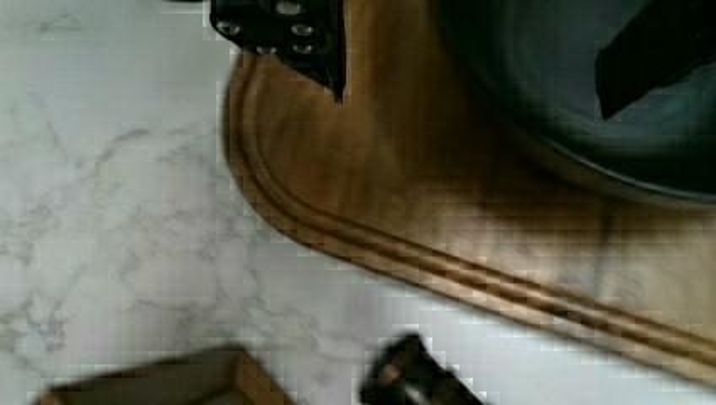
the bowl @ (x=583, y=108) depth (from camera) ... 8.6 in
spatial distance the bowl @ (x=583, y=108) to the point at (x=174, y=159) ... 7.1 in
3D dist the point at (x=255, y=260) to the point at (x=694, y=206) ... 6.4 in
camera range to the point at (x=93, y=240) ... 9.2 in
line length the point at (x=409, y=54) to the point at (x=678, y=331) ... 6.0 in
